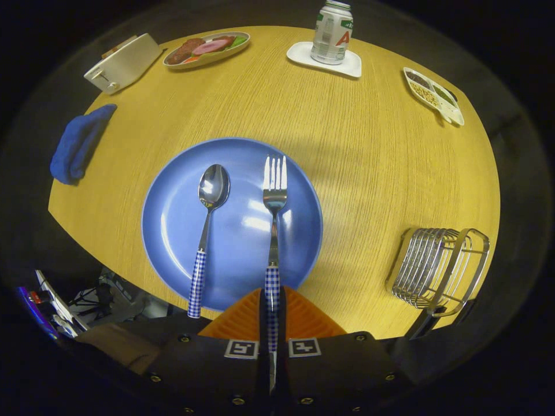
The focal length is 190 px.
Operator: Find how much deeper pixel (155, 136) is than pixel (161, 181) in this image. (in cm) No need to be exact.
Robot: 4 centimeters
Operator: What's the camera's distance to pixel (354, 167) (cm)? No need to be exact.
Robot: 22 centimeters
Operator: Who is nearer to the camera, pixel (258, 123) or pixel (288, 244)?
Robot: pixel (288, 244)
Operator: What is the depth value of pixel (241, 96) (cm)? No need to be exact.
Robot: 23 centimeters
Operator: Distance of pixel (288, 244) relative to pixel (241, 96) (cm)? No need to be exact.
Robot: 25 centimeters
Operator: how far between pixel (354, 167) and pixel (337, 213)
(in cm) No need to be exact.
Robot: 7 centimeters
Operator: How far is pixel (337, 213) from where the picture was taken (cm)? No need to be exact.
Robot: 21 centimeters
